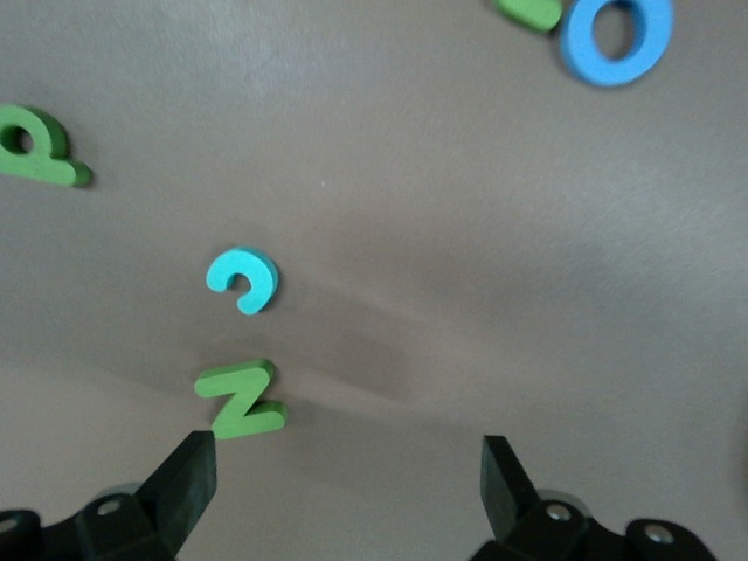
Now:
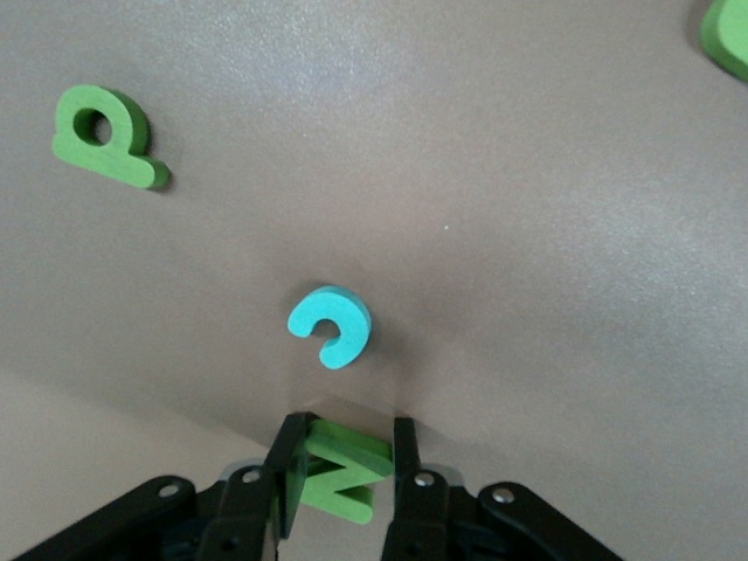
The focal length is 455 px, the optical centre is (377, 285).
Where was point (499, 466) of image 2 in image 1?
[407, 381]
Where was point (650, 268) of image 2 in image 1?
[494, 194]
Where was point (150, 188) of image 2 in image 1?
[75, 185]
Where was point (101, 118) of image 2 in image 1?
[23, 132]
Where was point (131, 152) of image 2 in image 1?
[53, 157]
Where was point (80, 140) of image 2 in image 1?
[8, 152]
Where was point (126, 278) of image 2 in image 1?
[70, 265]
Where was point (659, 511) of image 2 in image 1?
[545, 398]
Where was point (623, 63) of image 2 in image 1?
[437, 30]
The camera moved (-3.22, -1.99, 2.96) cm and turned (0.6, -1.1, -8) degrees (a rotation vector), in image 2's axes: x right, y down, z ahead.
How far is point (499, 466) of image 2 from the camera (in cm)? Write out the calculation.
In image 1: (407, 381)
Lens distortion: small
Corrected for the turn = (407, 381) rotated by (-0.6, 1.1, 8) degrees = (402, 390)
Disparity in x = 402 - 499 = -97 px
Pixels from centre = 402 - 377 = 25 px
Depth = (focal length × move right - pixels from centre × move ahead) / disparity = (455 × (-3.22) - 25 × 2.96) / (-97) = (-1465.1 - 74) / (-97) = -1539.1 / (-97) = 15.9 cm
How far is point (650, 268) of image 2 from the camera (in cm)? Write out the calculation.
In image 1: (494, 194)
Lens distortion: small
Corrected for the turn = (494, 194) rotated by (-0.6, 1.1, 8) degrees = (514, 216)
Disparity in x = 514 - 650 = -136 px
Pixels from centre = 514 - 377 = 137 px
Depth = (focal length × move right - pixels from centre × move ahead) / disparity = (455 × (-3.22) - 137 × 2.96) / (-136) = (-1465.1 - 405.52) / (-136) = -1870.62 / (-136) = 13.8 cm
